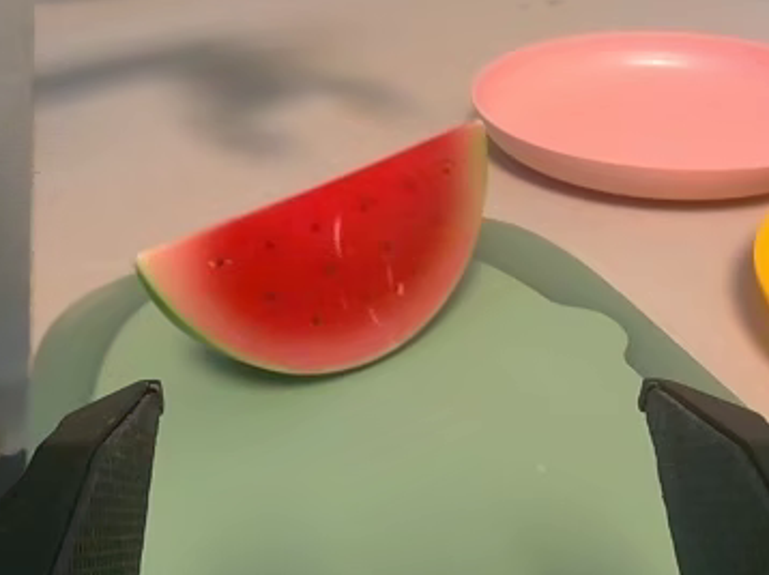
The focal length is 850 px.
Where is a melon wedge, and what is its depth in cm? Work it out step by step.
Pixel: (316, 284)
Edges: (307, 194), (373, 360)
Size in the image = √((373 − 307)² + (360 − 194)²) = 179 px
Actual size ≈ 5.7 cm
Distance from the camera = focal length × actual size ÷ size in the image = 850 × 5.7 ÷ 179 = 27.1 cm
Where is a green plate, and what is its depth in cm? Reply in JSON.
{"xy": [409, 558], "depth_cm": 21.6}
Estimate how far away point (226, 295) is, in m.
0.253
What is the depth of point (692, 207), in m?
0.351
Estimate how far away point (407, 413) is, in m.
0.260
